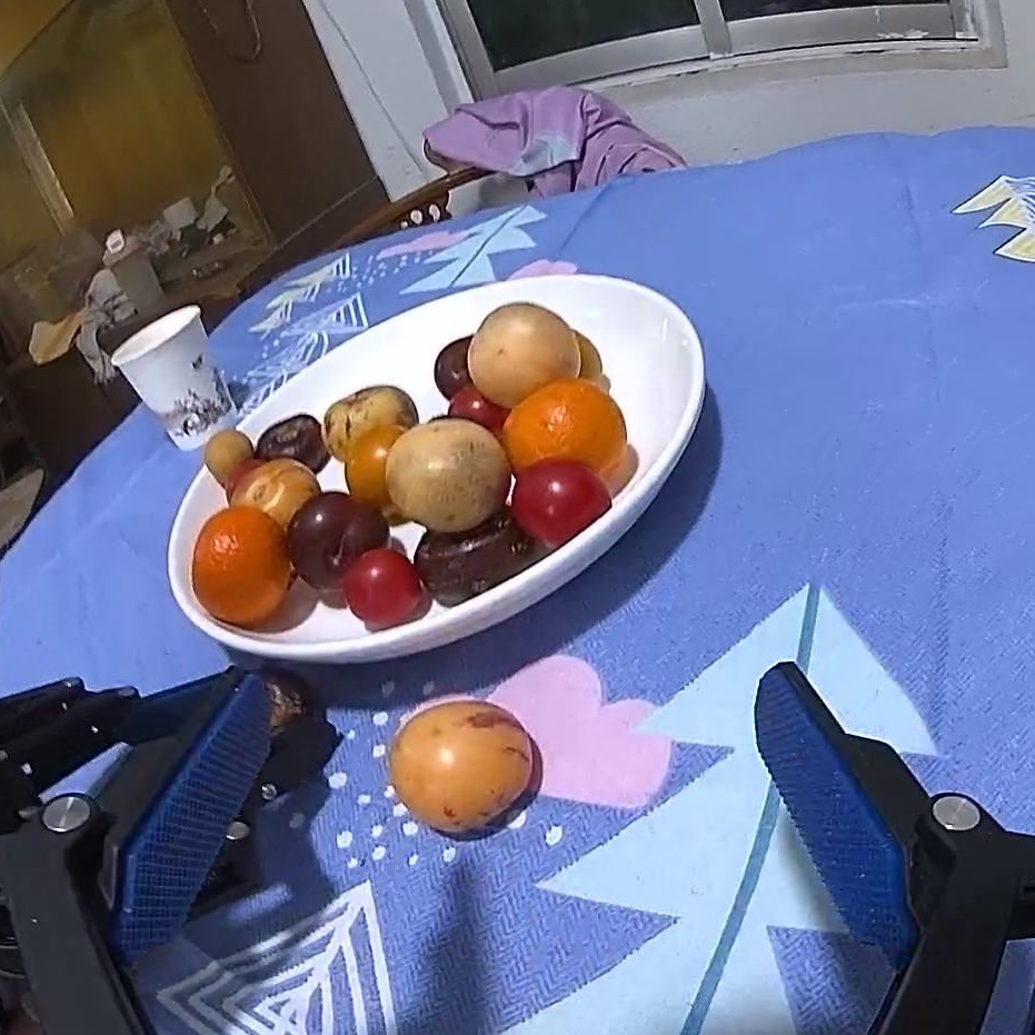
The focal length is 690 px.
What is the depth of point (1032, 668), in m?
0.15
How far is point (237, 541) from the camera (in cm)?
23.9
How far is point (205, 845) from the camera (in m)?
0.08
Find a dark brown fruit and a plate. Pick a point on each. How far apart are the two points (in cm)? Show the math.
Dark brown fruit: pixel (335, 529), depth ≈ 24.7 cm
Plate: pixel (650, 344), depth ≈ 30.1 cm
Offset across the image ≈ 15.1 cm
Depth offset = 30.1 − 24.7 = 5.4 cm
Total distance = √(offset across the image² + depth offset²) = √(15.1² + 5.4²) = 16.0 cm
